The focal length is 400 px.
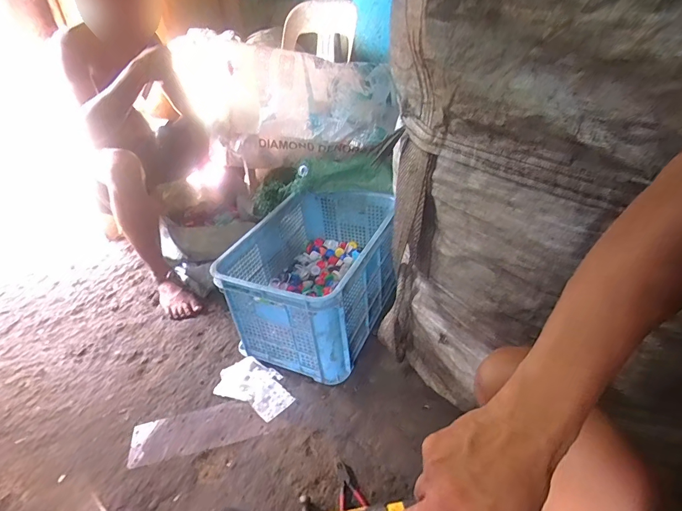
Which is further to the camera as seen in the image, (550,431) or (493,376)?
(493,376)

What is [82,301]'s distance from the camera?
4.721 feet

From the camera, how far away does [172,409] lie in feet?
3.408

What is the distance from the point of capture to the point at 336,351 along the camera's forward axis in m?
0.999

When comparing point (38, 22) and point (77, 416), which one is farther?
point (38, 22)

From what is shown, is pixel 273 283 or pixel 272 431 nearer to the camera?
pixel 272 431

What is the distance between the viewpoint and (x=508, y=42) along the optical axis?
0.470 meters

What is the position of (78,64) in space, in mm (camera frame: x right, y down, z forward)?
(-769, -560, 1179)

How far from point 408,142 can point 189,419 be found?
0.844m

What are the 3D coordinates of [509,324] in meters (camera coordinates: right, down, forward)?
(0.276, 0.113, 0.660)

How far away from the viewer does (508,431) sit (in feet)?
0.974

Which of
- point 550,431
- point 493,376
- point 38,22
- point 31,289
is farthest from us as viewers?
point 38,22

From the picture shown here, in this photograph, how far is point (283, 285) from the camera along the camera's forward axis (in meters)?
1.247

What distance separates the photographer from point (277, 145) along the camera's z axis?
4.221ft

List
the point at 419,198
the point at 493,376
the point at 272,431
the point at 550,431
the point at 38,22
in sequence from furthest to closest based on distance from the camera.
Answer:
the point at 38,22, the point at 272,431, the point at 419,198, the point at 493,376, the point at 550,431

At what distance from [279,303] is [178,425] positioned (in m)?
0.407

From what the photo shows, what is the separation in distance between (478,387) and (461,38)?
1.466ft

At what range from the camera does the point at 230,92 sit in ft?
4.049

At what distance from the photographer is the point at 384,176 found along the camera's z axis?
1.234 m

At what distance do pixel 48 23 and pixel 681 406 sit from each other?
2.681 m

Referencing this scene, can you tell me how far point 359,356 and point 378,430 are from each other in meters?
0.205

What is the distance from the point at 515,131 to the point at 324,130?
0.816 meters

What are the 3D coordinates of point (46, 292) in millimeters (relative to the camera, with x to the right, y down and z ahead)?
(-1074, 134, 1471)
